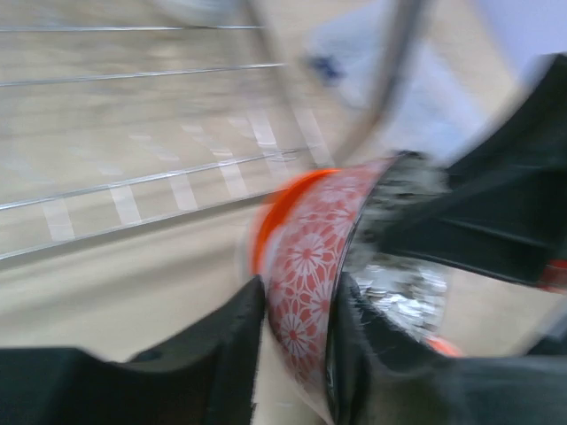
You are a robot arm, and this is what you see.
### What is the distance between the camera and the surface at column 143, row 75? No need to be exact.
35 cm

### In this image, which is closer: the surface at column 356, row 372 or the surface at column 34, row 221?
the surface at column 356, row 372

### How much extra depth does the surface at column 27, row 150 have over the surface at column 491, row 239? No need to be exact.
12 cm

### For this image, determine the depth of the surface at column 81, row 89. No need to be exact.
33 cm

### What is the direct line distance between the surface at column 69, row 126 and the surface at column 34, row 221? No need to be exact.
8 cm

